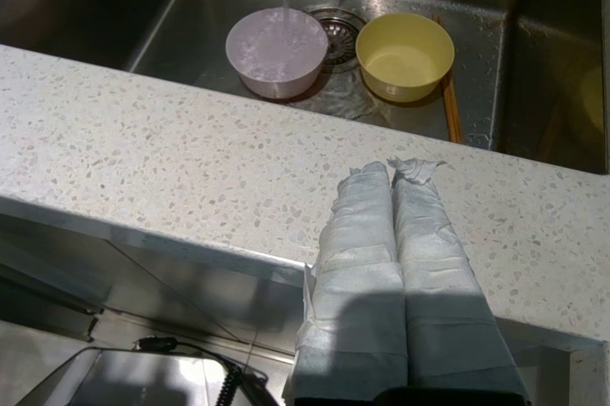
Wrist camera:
**Question:** I need the width of the pink bowl located at [277, 51]. No need to be exact.
**Answer:** ~0.12 m.

**Question:** what depth is the sink located at [197, 18] at
No need to be exact.
**Answer:** ~0.60 m.

**Question:** the depth at the counter located at [116, 137]? No need to be exact.
**Answer:** ~0.24 m.

